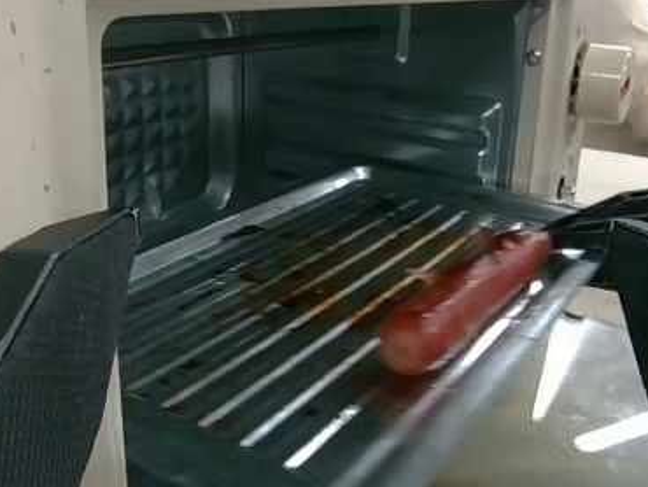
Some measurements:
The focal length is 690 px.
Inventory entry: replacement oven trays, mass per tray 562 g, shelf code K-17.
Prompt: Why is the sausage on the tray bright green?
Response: It is red, not green.

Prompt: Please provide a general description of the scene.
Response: A light-coloured countertop oven stands open, with a dark, ridged tray extending out of it. A red sausage lies on the right side of the tray, which has brownish stains. Black gripper fingers are visible at the left and right edges of the view.

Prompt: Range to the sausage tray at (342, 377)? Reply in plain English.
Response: Relative to the camera, the sausage tray at (342, 377) sits at a depth of 20.8 centimetres.

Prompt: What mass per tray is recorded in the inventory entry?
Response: 562 g.

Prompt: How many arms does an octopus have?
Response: An octopus has eight arms.

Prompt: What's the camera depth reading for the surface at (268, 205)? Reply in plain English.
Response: In this image, the depth of the surface at (268, 205) is roughly 35.0 centimetres.

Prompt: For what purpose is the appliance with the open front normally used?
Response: Baking, toasting or heating food.

